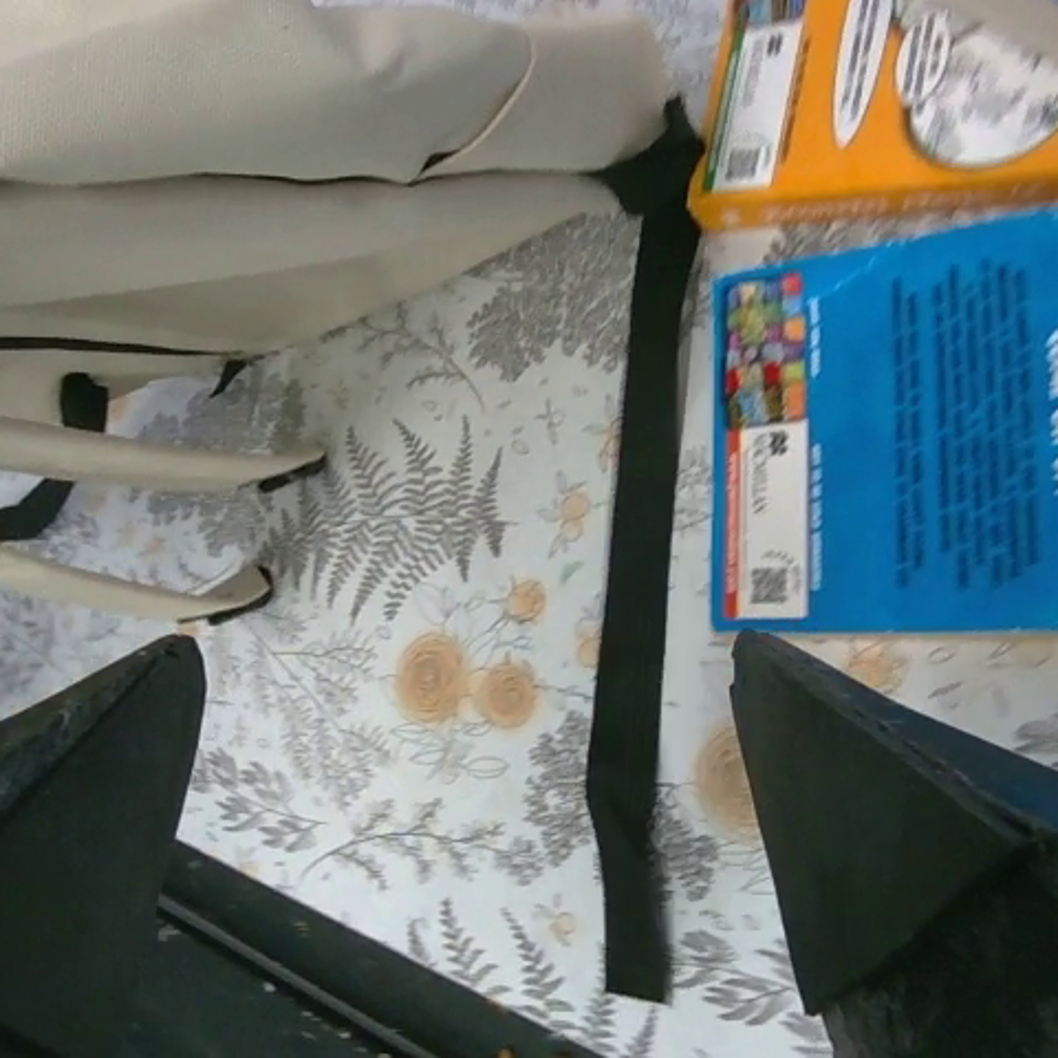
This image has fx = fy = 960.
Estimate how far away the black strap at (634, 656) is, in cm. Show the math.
Physical span: about 31.5 cm
Edge pixels: (626, 994), (648, 148)
Apparent span = sqrt((648 - 626)^2 + (994 - 148)^2) = 846 px
Depth = focal length * physical span / apparent span = 960 * 31.5 / 846 = 35.7 cm
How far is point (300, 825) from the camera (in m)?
0.444
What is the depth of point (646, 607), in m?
0.364
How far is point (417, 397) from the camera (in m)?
0.460
